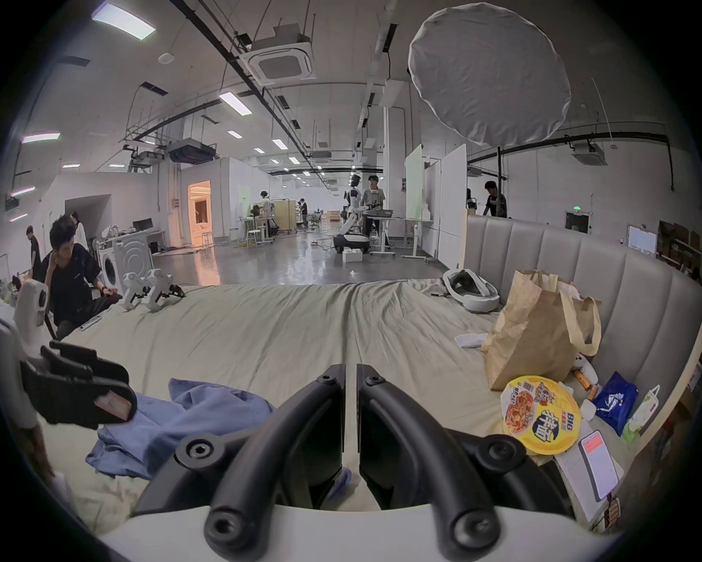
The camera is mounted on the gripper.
Query: From the camera's point of view, which is nearer: the surface at (356, 337) or the surface at (436, 131)? Use a full sentence.
Result: Between the surface at (356, 337) and the surface at (436, 131), the one more in the foreground is the surface at (356, 337).
Query: Kindly provide the distance between the surface at (419, 110) and the surface at (436, 131). Use a full sentence.
Result: The estimated distance from the surface at (436, 131) to the surface at (419, 110) is 106 cm.
Query: How far off is the surface at (309, 180) from whoever took this picture? Use a full sentence.
Result: In camera coordinates, the surface at (309, 180) has a depth of 648 cm.
Query: Tell me the distance from the viewpoint to the surface at (275, 224). Use a full sentence.
Result: Judging by eye, the surface at (275, 224) is 625 cm from the camera.
Query: hey which is further back, the surface at (292, 212) or the surface at (399, 179)
Use a full sentence.
Result: Of the surface at (292, 212) and the surface at (399, 179), the more distant from the viewpoint is the surface at (292, 212).
